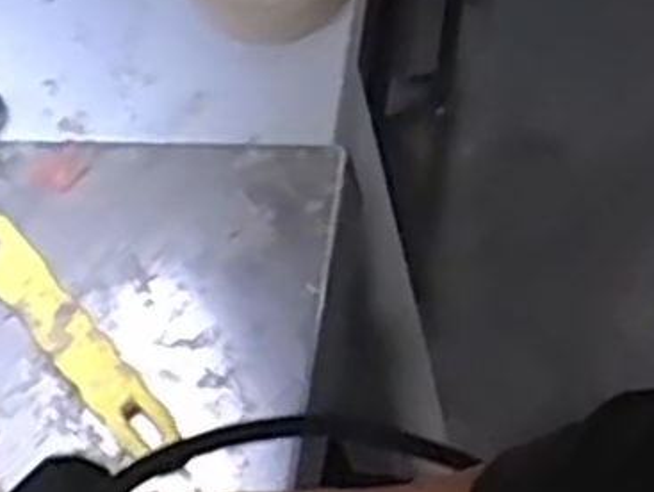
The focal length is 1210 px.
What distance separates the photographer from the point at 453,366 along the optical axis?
5.209 ft

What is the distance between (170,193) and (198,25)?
0.11 metres

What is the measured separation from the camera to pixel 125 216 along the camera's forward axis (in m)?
0.57

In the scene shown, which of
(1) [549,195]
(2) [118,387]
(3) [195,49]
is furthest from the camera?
(1) [549,195]

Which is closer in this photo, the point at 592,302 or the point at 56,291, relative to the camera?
the point at 56,291

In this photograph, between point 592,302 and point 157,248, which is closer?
point 157,248

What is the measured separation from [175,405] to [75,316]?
0.203 ft

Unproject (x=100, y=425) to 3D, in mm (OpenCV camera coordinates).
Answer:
(-92, 73, 518)

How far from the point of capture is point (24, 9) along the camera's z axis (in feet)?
2.19

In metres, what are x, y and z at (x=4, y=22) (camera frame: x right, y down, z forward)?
(-0.170, -0.120, 0.663)

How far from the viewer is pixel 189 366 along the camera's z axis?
0.52 meters

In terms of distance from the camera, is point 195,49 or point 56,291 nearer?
point 56,291

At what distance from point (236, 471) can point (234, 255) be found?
0.335 feet

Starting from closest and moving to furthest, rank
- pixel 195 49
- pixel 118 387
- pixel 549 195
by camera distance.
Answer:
pixel 118 387, pixel 195 49, pixel 549 195

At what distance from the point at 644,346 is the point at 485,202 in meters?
0.30

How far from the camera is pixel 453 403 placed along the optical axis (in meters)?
1.60

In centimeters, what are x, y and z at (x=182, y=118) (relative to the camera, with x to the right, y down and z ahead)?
(-7.1, -6.4, 61.4)

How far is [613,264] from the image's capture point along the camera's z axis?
1.54 metres

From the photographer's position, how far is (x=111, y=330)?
54.0 centimetres

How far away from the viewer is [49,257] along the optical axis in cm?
56.9

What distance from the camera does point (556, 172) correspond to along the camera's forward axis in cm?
147.8

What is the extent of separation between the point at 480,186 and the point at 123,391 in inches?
40.34

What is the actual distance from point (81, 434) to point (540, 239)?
1.08m
